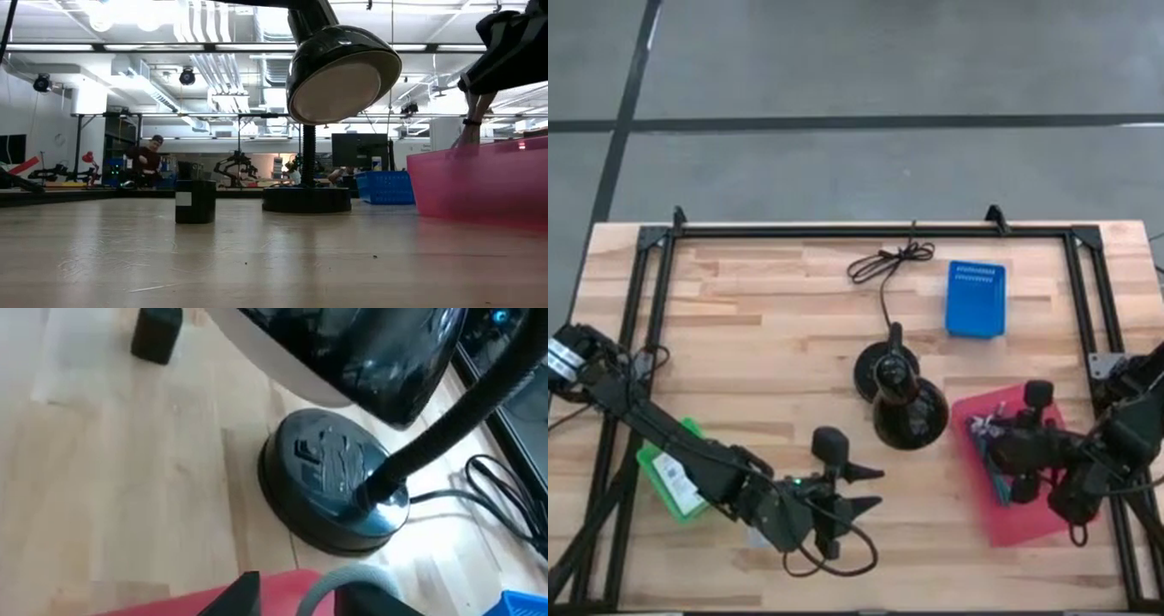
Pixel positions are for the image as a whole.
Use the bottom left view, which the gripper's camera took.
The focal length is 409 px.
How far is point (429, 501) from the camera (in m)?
0.40
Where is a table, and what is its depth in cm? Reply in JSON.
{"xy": [56, 489], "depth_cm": 23.5}
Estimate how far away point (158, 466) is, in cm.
27.6
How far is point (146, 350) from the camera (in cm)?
31.8
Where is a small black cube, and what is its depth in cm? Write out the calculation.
Pixel: (157, 330)
Opposite edges: (134, 325), (177, 335)
Size in pixels = √((177 - 134)² + (335 - 325)²) = 44 px
Actual size ≈ 3.2 cm
Distance = focal length · actual size / size in pixels = 409 · 3.2 / 44 = 29.7 cm
